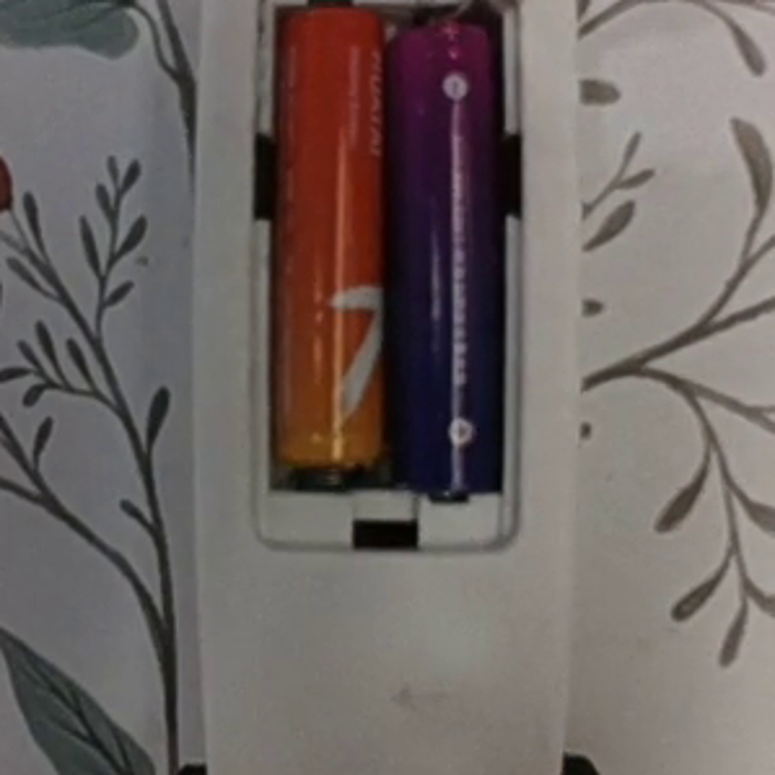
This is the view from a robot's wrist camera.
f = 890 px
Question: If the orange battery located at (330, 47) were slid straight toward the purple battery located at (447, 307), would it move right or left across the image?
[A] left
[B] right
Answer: [B]

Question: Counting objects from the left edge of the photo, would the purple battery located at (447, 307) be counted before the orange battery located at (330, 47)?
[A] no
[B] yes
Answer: [A]

